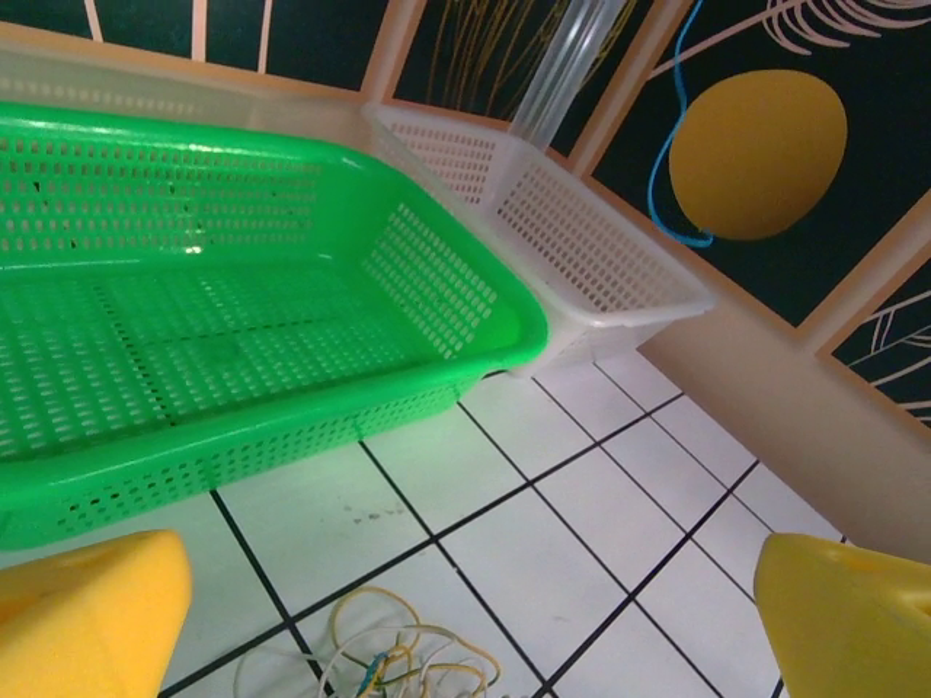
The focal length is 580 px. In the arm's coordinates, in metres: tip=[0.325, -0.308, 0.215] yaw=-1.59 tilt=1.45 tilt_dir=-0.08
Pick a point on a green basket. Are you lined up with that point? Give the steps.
Green basket: pixel (234, 304)
Where the gripper would land, going straight down: below the picture
Error right in the picture ≈ -0.102 m
Error up in the picture ≈ 0.308 m
Picture right, in the arm's axes = (cos(yaw), sin(yaw)) = (cos(-1.59), sin(-1.59)) = (-0.019, -1.000)
Picture up, in the arm's axes = (-sin(yaw), cos(yaw)) = (1.000, -0.019)
Move = error right · picture right + error up · picture up = -0.102 · (-0.019, -1.000) + 0.308 · (1.000, -0.019) = (0.310, 0.096) m
New position = tip + move = (0.325, -0.308) + (0.310, 0.096) = (0.635, -0.212) m
Length of the move = √(0.310² + 0.096²) = 0.325 m
Lined up (within 0.02 m)? 0.325 ≥ 0.02, so no
